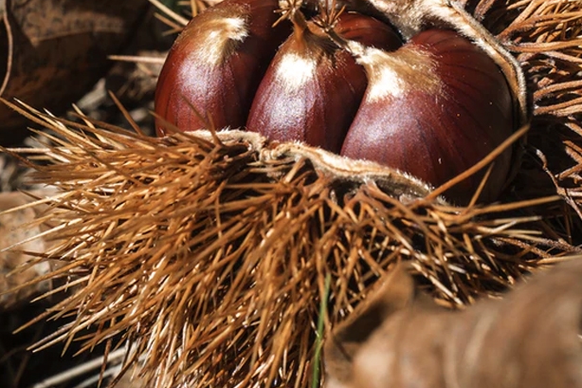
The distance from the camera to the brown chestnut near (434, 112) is 174 mm.
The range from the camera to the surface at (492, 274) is 177 mm.
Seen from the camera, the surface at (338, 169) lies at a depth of 173 mm.
